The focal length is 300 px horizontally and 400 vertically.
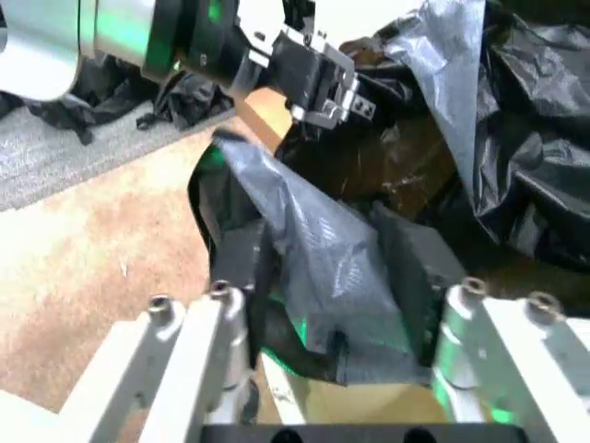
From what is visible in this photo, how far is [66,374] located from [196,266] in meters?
0.234

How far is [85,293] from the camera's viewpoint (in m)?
0.539

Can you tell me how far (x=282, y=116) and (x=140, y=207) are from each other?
352 millimetres

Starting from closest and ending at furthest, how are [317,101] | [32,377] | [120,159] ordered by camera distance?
1. [317,101]
2. [32,377]
3. [120,159]

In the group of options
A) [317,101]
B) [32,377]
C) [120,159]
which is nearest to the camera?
[317,101]

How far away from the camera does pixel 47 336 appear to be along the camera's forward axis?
49.6 centimetres

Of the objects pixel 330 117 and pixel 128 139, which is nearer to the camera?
pixel 330 117

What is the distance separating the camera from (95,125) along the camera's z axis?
30.54 inches

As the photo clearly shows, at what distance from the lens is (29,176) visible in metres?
0.683

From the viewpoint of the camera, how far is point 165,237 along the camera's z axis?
607 millimetres

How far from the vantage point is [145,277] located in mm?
559

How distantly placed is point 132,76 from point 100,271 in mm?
447

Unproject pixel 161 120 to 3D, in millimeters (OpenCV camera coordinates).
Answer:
(-351, -209, 805)

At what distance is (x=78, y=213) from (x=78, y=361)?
10.47 inches

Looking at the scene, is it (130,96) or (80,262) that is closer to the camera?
(80,262)

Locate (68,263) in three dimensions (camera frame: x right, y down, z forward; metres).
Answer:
(-0.429, 0.057, 0.570)

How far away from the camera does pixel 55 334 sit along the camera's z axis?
1.633 feet

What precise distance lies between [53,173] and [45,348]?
0.350m

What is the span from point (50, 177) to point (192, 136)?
32.6 cm

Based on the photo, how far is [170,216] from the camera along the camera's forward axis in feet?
2.089

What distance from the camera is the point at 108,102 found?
2.563 ft

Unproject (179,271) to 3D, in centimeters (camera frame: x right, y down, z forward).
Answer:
(-21.3, 6.8, 56.7)

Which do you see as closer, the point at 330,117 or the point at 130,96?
the point at 330,117
